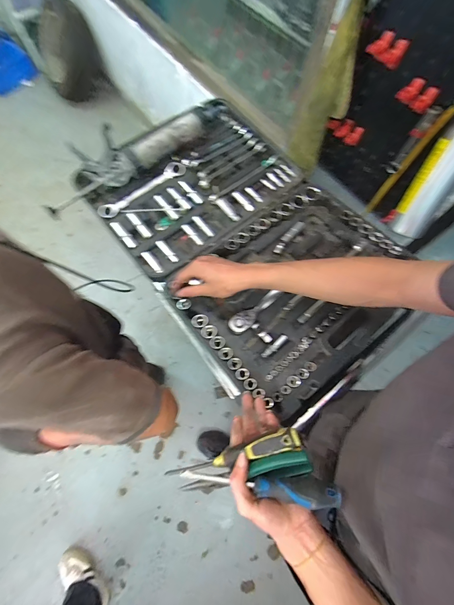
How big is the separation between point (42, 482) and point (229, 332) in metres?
1.495

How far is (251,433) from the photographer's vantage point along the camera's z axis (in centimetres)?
40.5

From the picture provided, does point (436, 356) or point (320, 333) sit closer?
point (436, 356)

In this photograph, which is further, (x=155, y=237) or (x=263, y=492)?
(x=155, y=237)

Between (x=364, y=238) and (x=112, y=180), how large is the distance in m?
0.610

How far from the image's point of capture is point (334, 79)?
656 millimetres

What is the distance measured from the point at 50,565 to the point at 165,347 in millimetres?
1105

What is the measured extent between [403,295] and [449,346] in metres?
0.090

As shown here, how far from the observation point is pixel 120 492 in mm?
1333

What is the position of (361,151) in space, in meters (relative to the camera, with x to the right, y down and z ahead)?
(0.401, -0.450, 0.792)

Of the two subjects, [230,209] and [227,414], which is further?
[227,414]

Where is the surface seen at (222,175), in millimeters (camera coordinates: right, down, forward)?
(-12, -331, 693)

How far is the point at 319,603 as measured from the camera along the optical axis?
31.4cm

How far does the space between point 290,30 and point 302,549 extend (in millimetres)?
1463

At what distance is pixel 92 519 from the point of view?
1307 millimetres

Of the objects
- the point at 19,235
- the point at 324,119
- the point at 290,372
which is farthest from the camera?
the point at 19,235

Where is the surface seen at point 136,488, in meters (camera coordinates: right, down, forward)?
(-0.460, 0.944, 1.350)

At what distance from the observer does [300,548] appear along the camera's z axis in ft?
1.097

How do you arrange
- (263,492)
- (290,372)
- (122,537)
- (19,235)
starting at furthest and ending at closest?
(19,235), (122,537), (290,372), (263,492)

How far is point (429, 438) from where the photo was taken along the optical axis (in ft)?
1.071

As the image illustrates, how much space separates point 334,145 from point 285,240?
44.9 cm

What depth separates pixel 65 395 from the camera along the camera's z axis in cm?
28.8

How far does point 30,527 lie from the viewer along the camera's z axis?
1255 mm
